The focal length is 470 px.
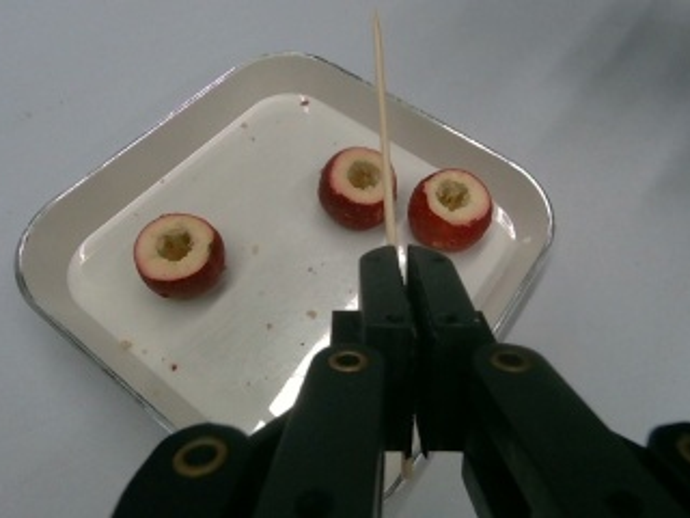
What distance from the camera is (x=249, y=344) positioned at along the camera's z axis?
0.526 ft

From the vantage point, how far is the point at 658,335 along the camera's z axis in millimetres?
171

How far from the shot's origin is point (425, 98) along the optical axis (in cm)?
23.0

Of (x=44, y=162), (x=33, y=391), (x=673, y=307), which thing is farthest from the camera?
(x=44, y=162)

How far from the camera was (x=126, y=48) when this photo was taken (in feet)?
0.78

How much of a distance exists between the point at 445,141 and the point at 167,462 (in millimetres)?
170

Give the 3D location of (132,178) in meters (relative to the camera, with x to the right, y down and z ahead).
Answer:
(-0.083, -0.032, 0.185)

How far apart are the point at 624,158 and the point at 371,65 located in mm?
130

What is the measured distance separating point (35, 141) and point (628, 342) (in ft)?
0.84

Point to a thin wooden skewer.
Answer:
(382, 130)

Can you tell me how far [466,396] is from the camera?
0.07m

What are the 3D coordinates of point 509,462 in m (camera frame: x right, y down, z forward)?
(0.021, 0.026, 0.058)

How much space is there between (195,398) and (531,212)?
140 mm

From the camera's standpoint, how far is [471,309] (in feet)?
0.26

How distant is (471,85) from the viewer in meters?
0.24

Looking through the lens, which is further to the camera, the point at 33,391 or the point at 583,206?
the point at 583,206

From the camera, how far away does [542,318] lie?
17.2cm
